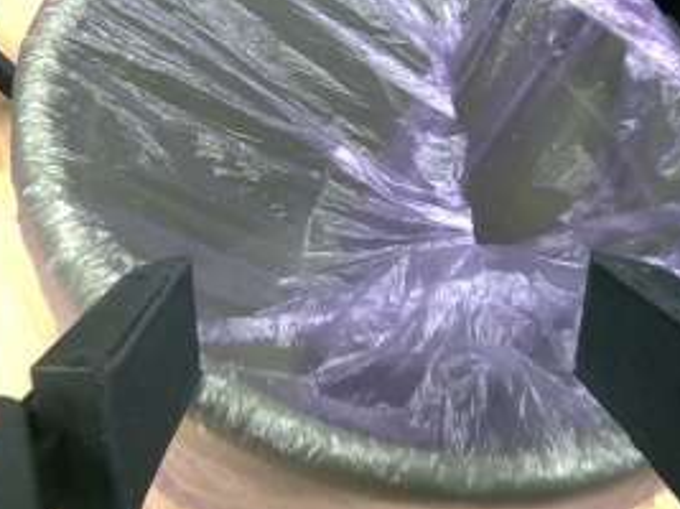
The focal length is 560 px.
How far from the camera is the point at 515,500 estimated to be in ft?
0.367

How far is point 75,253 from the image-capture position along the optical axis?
11.0cm

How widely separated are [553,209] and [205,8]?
0.154 m

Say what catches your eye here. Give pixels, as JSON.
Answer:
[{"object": "thin purple plastic bag", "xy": [462, 309]}]

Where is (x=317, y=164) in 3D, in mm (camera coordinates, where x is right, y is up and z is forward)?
(-8, 32, 193)

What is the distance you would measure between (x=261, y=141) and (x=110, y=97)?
4.8 cm

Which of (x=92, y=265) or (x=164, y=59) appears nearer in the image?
(x=92, y=265)

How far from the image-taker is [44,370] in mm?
61

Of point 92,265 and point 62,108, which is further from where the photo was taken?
point 62,108

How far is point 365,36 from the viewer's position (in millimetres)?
203

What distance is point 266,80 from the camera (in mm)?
192

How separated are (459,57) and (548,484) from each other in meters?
0.169

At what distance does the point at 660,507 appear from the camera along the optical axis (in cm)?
32.2

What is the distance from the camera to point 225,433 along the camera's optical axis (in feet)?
0.321

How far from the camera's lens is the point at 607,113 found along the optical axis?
0.211m

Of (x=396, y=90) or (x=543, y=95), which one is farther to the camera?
(x=543, y=95)

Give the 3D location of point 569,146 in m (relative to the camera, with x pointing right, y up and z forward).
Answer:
(0.093, 0.044, 0.223)

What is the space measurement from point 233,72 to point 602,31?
138mm
